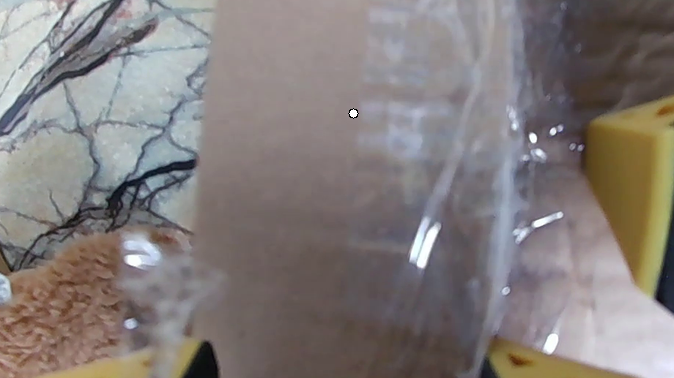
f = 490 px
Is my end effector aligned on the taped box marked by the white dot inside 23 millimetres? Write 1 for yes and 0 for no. 0
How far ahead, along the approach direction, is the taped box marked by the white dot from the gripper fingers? 28 millimetres
